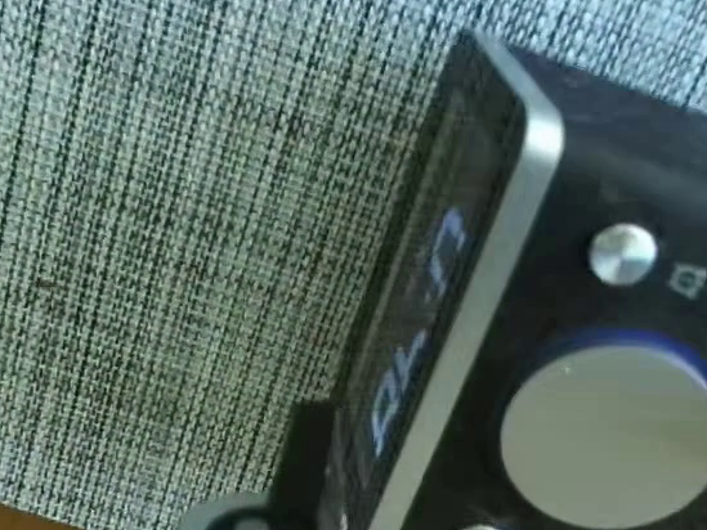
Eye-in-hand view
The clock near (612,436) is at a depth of 6.2 in.
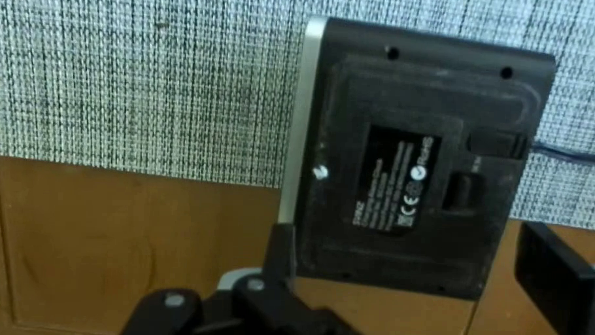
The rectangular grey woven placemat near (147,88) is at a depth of 8.7 in.
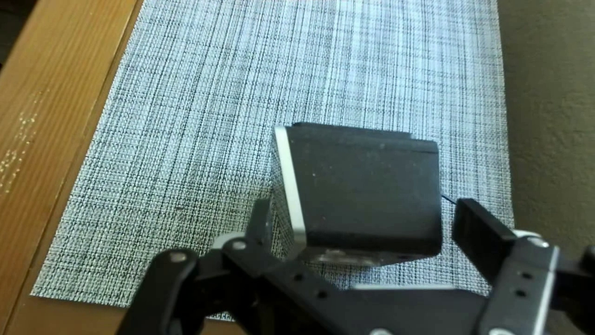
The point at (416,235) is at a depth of 6.2 in.
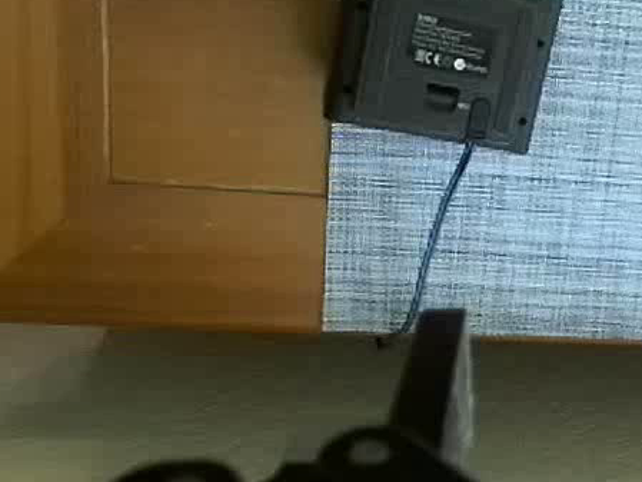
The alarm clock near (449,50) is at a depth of 18.9 in.
